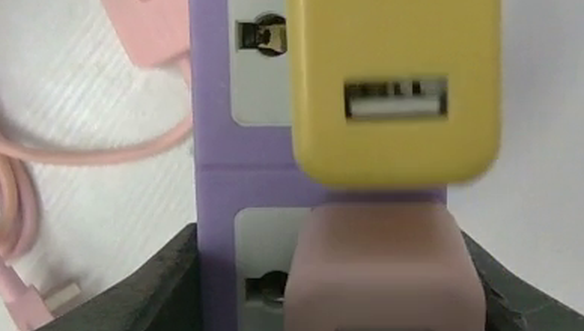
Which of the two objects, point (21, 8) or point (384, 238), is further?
point (21, 8)

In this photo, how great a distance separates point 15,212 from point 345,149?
0.281 m

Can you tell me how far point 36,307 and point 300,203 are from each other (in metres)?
0.241

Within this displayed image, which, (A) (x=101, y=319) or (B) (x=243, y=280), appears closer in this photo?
(A) (x=101, y=319)

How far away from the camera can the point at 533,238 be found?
1.072ft

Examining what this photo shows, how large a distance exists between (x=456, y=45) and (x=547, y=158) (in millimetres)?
251

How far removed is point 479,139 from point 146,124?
0.262 meters

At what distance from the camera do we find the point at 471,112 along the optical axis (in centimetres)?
9.6

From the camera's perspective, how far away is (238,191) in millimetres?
125

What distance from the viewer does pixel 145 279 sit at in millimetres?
108

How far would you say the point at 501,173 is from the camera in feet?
1.065

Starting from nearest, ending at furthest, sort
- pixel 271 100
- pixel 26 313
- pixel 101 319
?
1. pixel 101 319
2. pixel 271 100
3. pixel 26 313

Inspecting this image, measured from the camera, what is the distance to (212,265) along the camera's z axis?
120mm

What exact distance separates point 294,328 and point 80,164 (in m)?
0.264

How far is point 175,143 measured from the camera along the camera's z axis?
0.335 metres

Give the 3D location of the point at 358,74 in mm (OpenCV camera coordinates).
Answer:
(10, -14, 96)

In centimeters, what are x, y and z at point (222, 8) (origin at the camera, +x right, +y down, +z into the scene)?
(-1.3, -2.9, 12.0)

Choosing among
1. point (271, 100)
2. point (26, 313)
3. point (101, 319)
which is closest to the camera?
point (101, 319)

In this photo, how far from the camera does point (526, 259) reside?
0.328 metres

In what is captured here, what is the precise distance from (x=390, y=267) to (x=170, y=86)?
25.7 cm

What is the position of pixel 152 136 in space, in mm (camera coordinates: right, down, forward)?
(-71, -15, 338)

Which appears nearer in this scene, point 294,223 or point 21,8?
point 294,223

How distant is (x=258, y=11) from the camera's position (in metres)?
0.119
